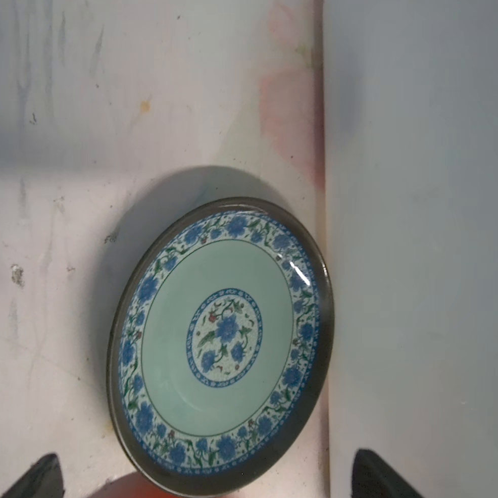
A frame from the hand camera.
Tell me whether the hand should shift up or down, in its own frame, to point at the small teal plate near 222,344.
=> down
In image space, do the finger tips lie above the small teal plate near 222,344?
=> no
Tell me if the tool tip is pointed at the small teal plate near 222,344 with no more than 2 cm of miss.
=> no
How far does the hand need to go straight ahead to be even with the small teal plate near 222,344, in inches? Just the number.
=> 3.8
